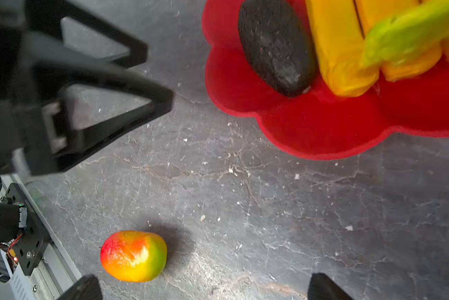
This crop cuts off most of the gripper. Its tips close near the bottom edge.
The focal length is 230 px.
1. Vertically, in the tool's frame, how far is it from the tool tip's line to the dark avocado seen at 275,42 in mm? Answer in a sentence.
Measured in the wrist cam image, the dark avocado seen at 275,42's vertical distance from the end effector's aim line is 80 mm up.
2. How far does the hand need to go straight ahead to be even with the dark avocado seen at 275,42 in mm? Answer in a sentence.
The dark avocado seen at 275,42 lies ahead of the gripper tips, along the gripper axis, by 150 mm.
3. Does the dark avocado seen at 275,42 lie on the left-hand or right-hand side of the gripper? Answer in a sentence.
From the hand's current position, the dark avocado seen at 275,42 is to the right.
